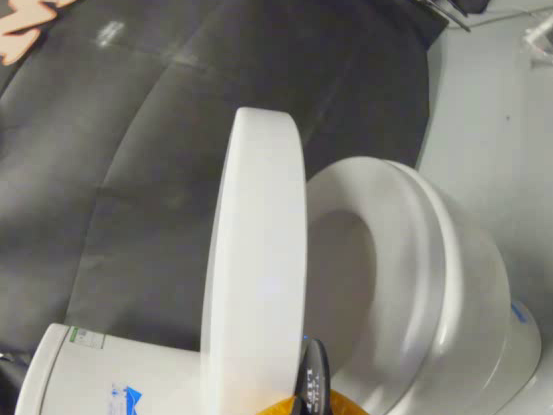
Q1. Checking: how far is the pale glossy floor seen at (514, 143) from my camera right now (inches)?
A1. That's 20.3 inches.

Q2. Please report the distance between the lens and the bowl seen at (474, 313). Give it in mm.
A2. Depth: 160 millimeters.

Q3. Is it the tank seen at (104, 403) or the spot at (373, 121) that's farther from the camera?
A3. The spot at (373, 121).

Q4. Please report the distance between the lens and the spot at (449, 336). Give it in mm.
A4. Approximately 152 millimeters.

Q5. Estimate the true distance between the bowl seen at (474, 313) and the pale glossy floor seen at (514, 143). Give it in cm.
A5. Straight line: 54.8 centimeters.

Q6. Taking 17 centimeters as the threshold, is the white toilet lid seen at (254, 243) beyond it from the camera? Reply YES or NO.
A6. NO

